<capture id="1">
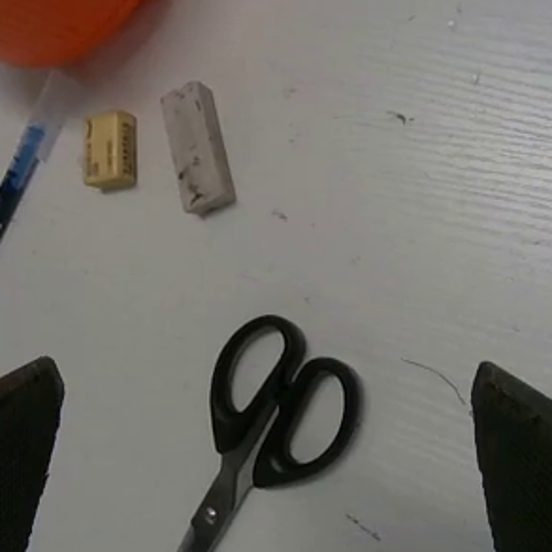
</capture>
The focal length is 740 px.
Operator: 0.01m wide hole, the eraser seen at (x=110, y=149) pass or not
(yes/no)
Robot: No
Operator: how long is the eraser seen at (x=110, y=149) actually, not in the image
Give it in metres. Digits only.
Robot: 0.036
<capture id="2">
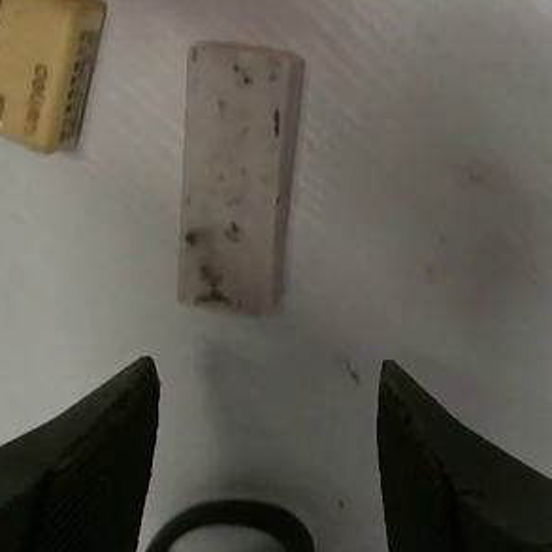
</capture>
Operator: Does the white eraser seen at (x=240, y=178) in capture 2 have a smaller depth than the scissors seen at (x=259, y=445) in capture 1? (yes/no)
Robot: Yes
